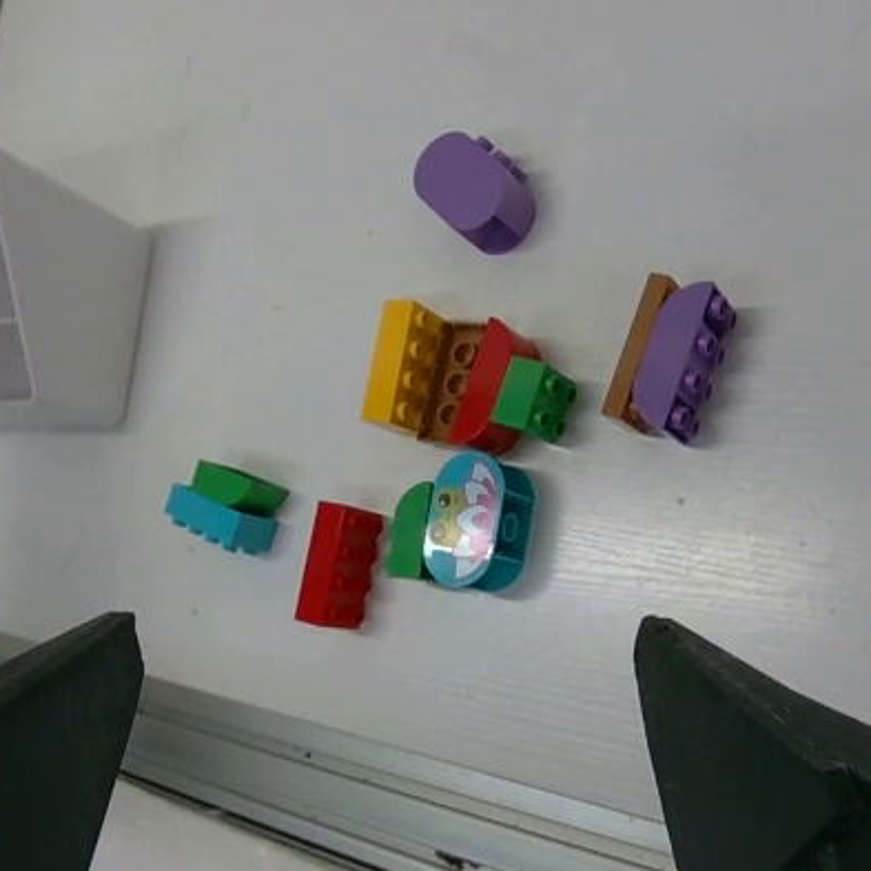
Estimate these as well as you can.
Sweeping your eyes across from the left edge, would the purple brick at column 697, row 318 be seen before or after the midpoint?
after
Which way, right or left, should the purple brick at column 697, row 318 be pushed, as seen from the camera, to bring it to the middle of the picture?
left
